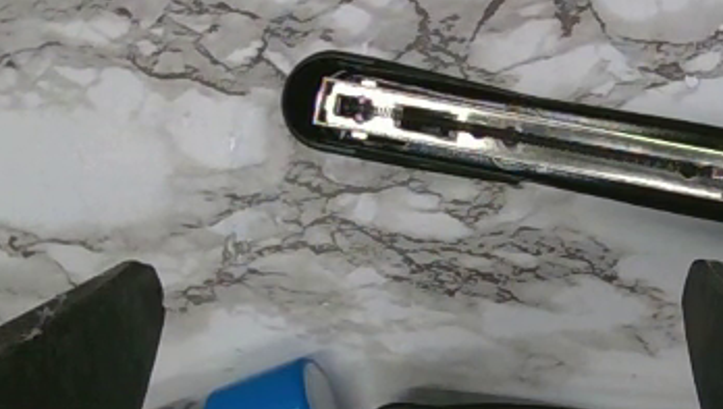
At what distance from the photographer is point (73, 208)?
0.29m

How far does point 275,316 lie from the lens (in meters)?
0.28

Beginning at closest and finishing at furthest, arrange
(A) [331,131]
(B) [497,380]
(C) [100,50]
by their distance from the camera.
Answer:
(A) [331,131] → (B) [497,380] → (C) [100,50]

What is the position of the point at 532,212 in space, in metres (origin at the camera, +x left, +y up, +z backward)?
(-0.050, -0.002, -0.256)

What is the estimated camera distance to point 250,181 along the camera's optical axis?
0.28m

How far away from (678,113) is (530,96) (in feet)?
0.14

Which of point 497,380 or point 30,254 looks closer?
point 497,380

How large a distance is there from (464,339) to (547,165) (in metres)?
0.06

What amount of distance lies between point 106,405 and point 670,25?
0.18 meters

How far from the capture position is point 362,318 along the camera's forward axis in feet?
0.89

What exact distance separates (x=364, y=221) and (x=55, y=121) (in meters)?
0.10

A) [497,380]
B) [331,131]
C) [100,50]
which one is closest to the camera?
[331,131]

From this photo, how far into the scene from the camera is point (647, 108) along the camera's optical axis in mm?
247

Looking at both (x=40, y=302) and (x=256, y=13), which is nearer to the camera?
(x=256, y=13)

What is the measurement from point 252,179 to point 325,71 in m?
0.05

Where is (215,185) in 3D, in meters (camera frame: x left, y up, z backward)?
(0.043, 0.006, -0.279)

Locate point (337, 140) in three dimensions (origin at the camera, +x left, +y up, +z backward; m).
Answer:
(0.006, 0.017, -0.242)

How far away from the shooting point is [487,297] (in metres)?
0.26

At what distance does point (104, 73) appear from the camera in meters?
0.28

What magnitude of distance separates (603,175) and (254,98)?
0.11 m

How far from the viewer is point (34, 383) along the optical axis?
10.9cm

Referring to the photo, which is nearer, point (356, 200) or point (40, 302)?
point (356, 200)

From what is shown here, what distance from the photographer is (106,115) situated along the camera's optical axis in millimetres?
285
